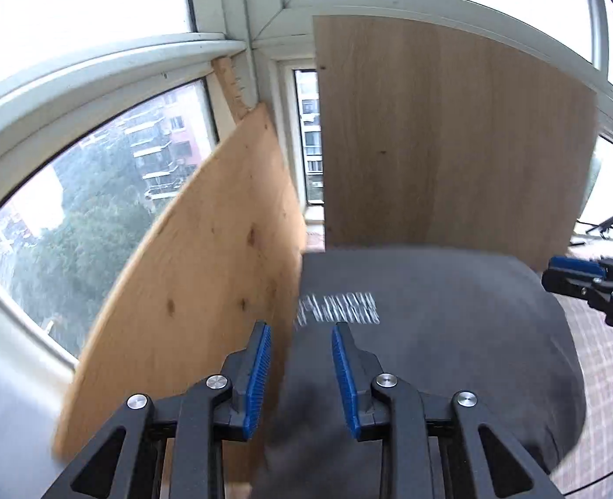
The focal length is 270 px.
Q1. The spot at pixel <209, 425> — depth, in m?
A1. 0.054

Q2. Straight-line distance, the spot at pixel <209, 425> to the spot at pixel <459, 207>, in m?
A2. 0.481

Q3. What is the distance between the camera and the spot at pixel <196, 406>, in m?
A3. 0.060

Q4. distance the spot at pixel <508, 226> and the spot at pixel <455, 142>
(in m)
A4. 0.199

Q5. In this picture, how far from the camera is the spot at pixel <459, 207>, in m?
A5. 0.416

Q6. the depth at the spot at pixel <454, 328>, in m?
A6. 0.145

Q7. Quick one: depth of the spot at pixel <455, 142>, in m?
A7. 0.355

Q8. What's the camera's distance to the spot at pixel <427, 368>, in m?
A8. 0.130

